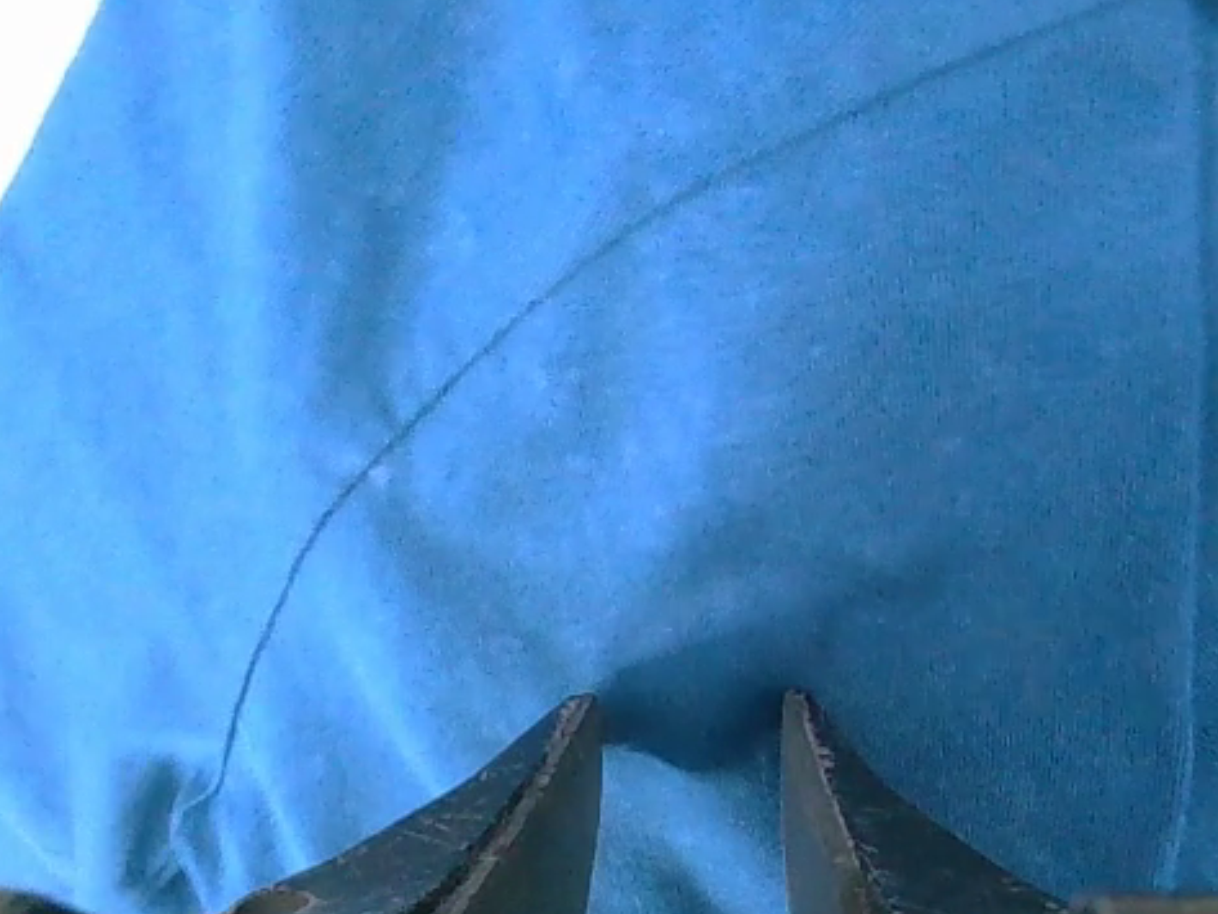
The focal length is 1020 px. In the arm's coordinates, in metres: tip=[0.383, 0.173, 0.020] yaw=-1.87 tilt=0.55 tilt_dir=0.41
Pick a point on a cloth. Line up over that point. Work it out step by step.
Cloth: at (781, 323)
Spot straight below the gripper: (687, 722)
Gap right in the picture ≈ 0.012 m
Gap up in the picture ≈ 0.058 m
Picture right, in the arm's axes = (cos(yaw), sin(yaw)) = (cos(-1.87), sin(-1.87)) = (-0.295, -0.956)
Picture up, in the arm's axes = (-sin(yaw), cos(yaw)) = (0.956, -0.295)
Move = gap right · picture right + gap up · picture up = 0.012 · (-0.295, -0.956) + 0.058 · (0.956, -0.295) = (0.052, -0.029) m
Target = tip + move = (0.383, 0.173) + (0.052, -0.029) = (0.435, 0.144) m
Length of the move = √(0.052² + (-0.029)²) = 0.060 m
Lined up before the move (within 0.02 m)? 0.060 ≥ 0.02, so no
